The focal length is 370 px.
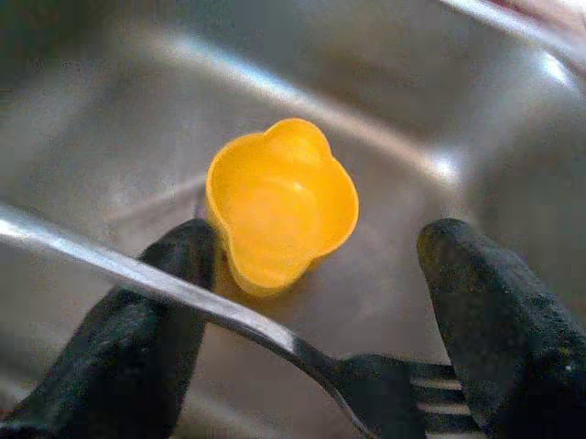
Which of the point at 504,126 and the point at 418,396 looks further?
the point at 504,126

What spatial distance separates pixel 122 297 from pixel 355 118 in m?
0.306

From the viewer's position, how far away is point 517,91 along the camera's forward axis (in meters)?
0.273

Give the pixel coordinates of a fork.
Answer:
(275, 334)

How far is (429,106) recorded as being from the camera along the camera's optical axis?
12.27 inches

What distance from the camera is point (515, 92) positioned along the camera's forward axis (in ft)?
0.899

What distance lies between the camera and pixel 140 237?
25.4cm

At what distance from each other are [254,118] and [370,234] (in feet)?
0.480

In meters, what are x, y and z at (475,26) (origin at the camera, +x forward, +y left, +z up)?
(0.259, -0.128, 0.133)

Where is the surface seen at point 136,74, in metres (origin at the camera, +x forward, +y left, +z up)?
(0.317, 0.136, 0.122)

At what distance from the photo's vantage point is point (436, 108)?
1.020ft

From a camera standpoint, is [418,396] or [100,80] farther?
[100,80]

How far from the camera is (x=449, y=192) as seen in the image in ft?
1.092

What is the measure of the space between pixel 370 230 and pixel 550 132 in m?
0.149

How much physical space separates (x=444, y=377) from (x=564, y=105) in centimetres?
26.1

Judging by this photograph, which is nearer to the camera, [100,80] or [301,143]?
[301,143]

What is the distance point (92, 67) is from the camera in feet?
0.975

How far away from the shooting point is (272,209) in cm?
25.2
